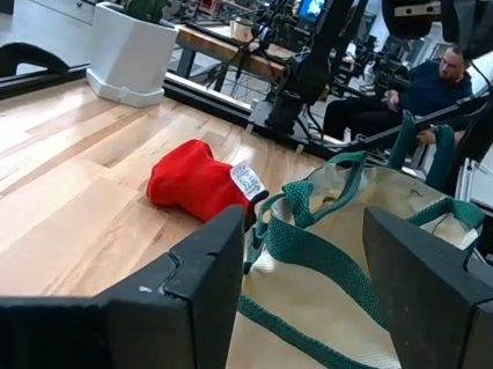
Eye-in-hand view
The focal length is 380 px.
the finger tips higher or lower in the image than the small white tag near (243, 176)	lower
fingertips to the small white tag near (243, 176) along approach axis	10.5 in
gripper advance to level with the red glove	10.5 in
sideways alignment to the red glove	3.7 in left
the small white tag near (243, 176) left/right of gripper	left
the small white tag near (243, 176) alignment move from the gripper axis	1.6 in left, then 3.5 in down
